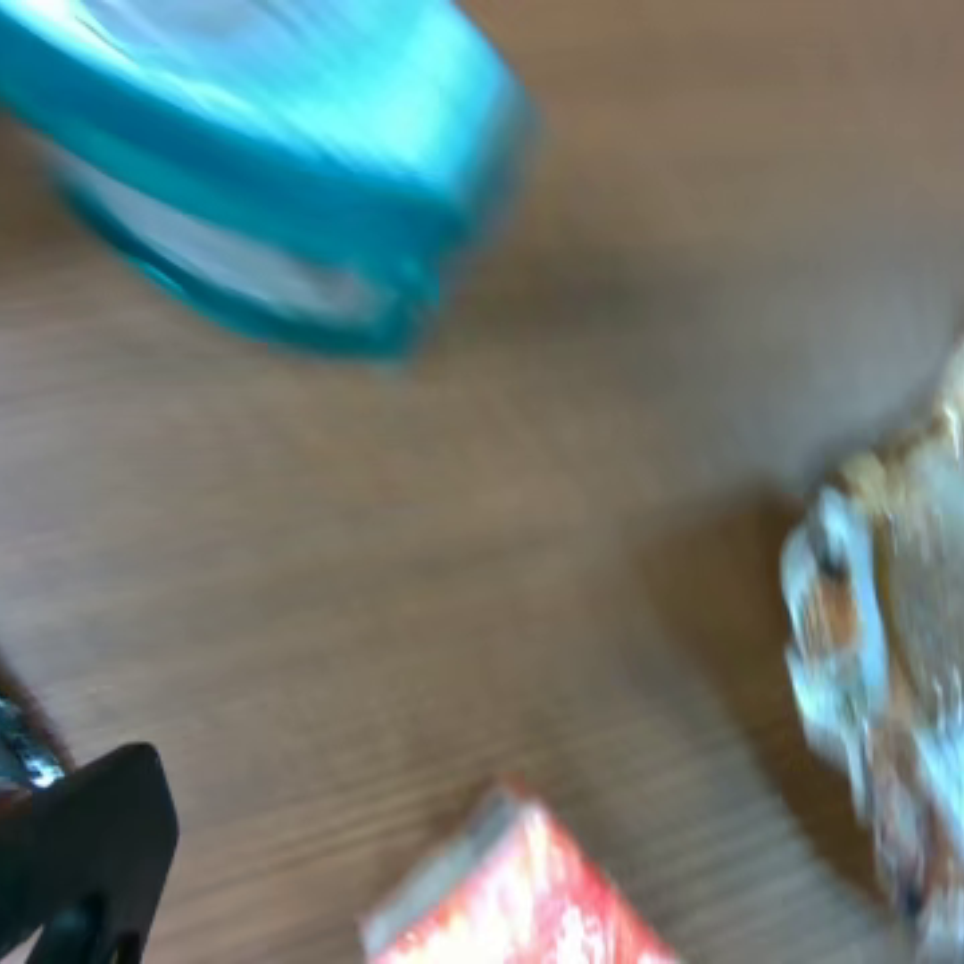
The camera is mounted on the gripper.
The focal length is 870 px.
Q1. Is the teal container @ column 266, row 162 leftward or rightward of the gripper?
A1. left

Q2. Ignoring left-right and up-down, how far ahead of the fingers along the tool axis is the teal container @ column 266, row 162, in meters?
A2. approximately 0.033 m

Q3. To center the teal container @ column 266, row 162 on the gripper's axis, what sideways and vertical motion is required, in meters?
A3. left: 0.038 m, then up: 0.062 m

